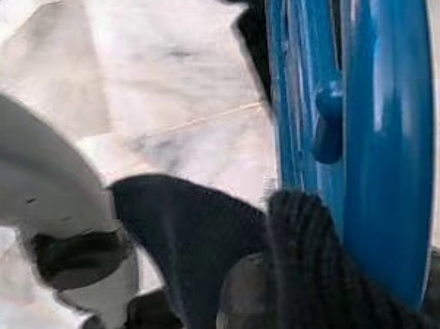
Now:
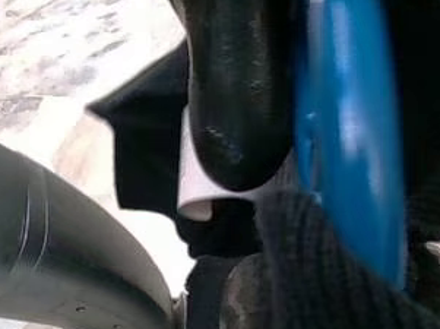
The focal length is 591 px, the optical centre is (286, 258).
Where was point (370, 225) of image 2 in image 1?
moved
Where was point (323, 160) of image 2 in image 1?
on the gripper
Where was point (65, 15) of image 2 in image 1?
out of view
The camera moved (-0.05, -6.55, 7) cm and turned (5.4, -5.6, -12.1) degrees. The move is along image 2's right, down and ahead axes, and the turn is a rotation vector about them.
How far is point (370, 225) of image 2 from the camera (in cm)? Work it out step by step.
Same point in image 1: it moved, so can't triangulate
Depth by eye ≈ 6.7 cm
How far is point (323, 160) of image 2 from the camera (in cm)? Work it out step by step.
Same point in image 1: it moves with the camera, so can't triangulate
Depth by eye ≈ 6.9 cm
